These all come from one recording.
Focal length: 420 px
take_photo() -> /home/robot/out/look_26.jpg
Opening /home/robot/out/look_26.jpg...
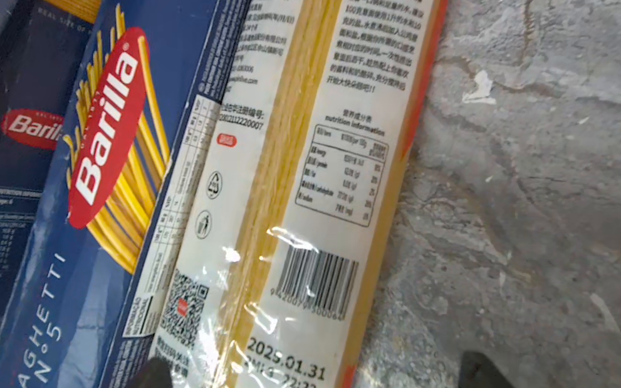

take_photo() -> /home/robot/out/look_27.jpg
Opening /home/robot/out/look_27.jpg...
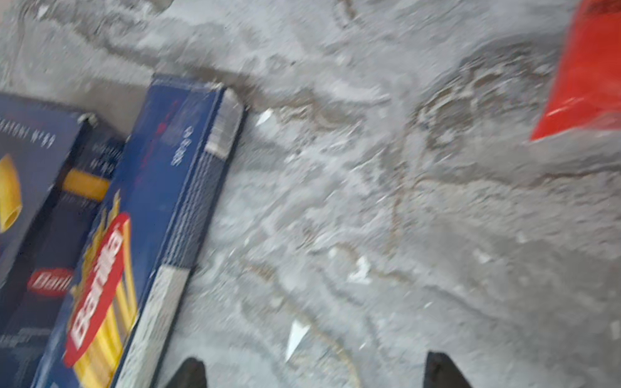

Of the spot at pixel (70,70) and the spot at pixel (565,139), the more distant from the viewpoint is the spot at pixel (70,70).
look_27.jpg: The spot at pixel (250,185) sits 27.4 cm from the camera.
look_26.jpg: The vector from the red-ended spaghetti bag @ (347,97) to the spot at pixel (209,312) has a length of 9.3 cm.
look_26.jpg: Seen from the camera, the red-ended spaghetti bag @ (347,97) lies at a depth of 15.6 cm.
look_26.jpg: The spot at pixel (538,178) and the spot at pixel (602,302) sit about 4.3 cm from each other.
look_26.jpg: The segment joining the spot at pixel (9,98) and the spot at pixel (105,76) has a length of 4.0 cm.
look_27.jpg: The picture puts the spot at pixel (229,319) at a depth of 25.7 cm.
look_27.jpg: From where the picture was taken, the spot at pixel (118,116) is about 35.7 cm away.
